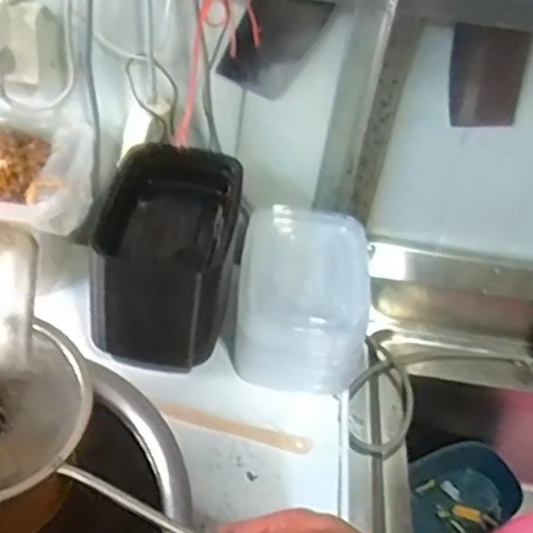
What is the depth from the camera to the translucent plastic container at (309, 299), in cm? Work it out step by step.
Edge pixels: (301, 208), (301, 392)
Physical span across the line of sight ≈ 21.8 cm
Span in pixels = 392 - 208 = 184 px
Focal length ≈ 740 px
Distance = focal length × physical span / span in pixels = 740 × 21.8 / 184 = 87.7 cm
